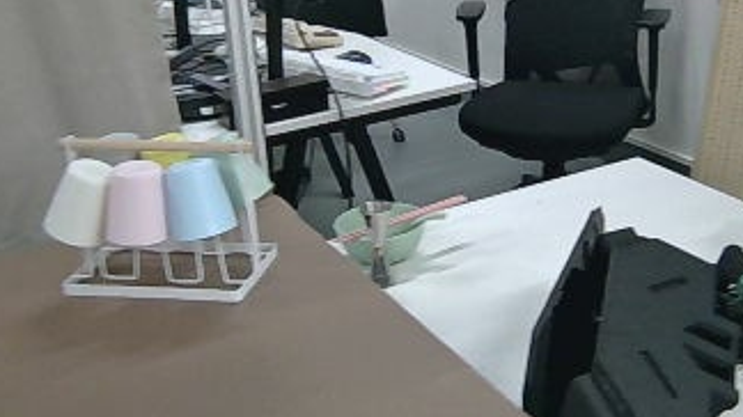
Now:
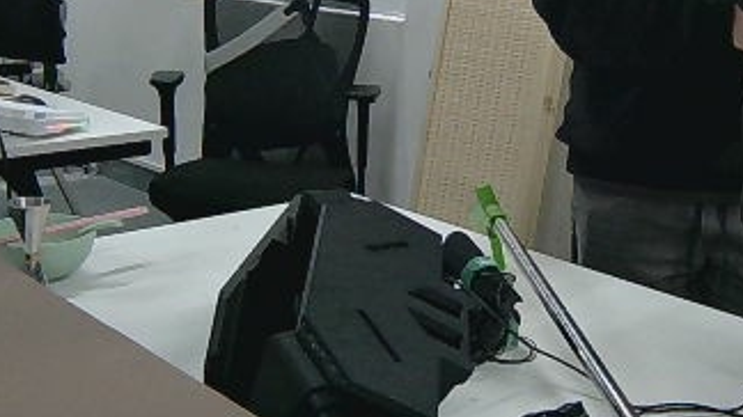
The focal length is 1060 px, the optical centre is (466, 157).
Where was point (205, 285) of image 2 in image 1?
[517, 271]
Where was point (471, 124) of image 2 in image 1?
out of view
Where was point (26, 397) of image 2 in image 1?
out of view
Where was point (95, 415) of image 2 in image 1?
out of view
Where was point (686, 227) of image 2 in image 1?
out of view
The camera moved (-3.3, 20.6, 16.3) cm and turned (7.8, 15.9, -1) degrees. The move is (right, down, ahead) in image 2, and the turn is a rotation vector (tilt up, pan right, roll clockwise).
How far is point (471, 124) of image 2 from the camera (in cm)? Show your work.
In image 1: out of view, so can't triangulate
Depth by eye ≈ 278.2 cm
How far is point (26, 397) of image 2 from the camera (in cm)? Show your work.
In image 1: out of view, so can't triangulate
Depth by eye ≈ 74.0 cm
